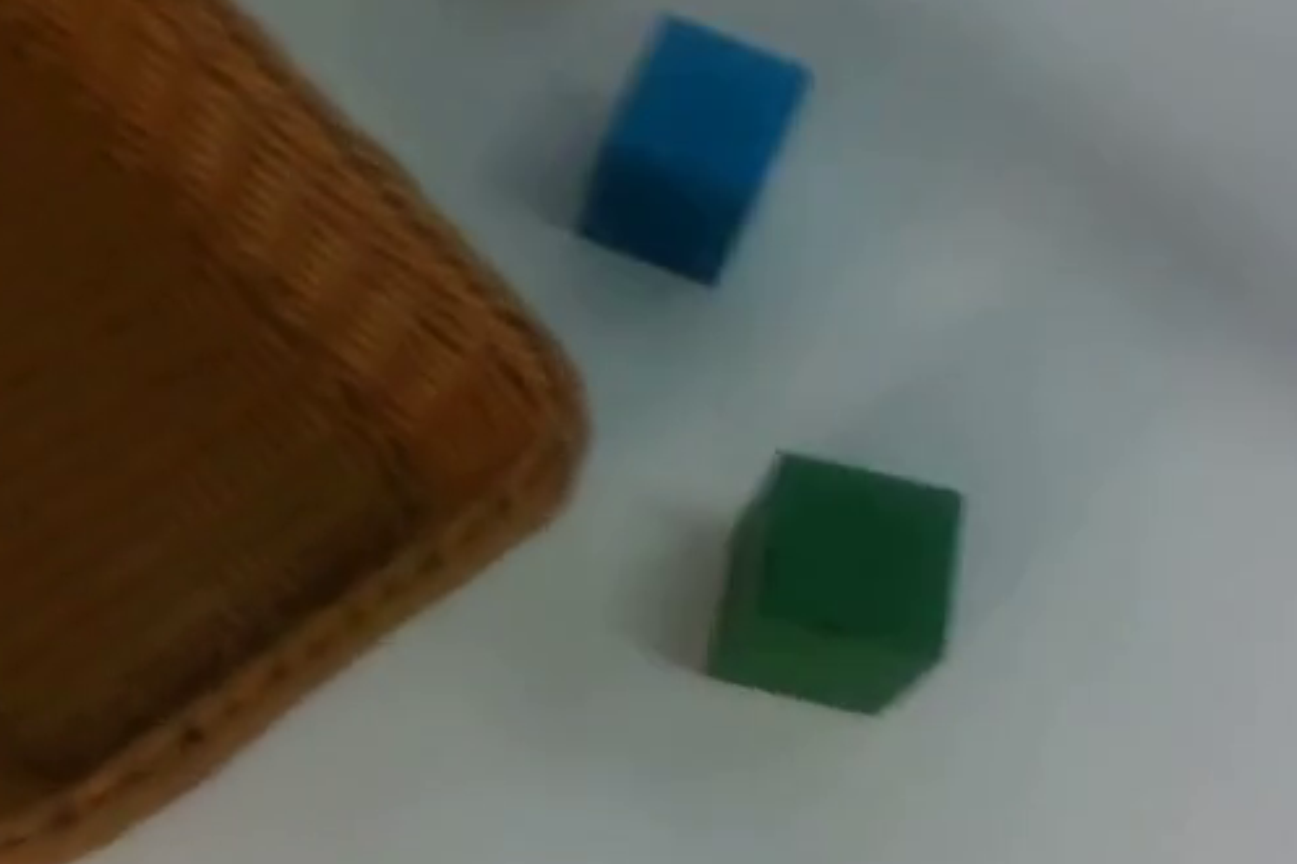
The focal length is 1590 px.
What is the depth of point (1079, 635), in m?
0.46
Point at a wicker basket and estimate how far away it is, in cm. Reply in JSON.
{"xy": [76, 395], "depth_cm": 44.3}
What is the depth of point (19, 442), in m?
0.43
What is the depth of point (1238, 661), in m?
0.46
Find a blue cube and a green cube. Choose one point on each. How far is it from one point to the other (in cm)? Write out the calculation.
Blue cube: at (703, 121), depth ≈ 46.2 cm
Green cube: at (841, 552), depth ≈ 40.8 cm
Gap across the image ≈ 12.8 cm
Depth gap = 46.2 − 40.8 = 5.4 cm
Straight-line distance = √(gap across the image² + depth gap²) = √(12.8² + 5.4²) = 13.9 cm
